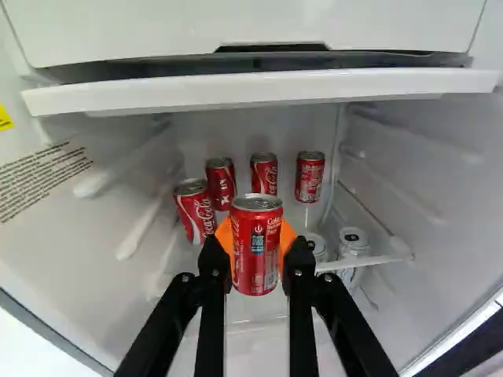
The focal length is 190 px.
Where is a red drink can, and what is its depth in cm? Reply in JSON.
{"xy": [310, 162], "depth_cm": 36.6}
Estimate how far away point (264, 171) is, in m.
0.373
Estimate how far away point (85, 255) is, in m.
0.168
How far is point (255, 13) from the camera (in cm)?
11.8
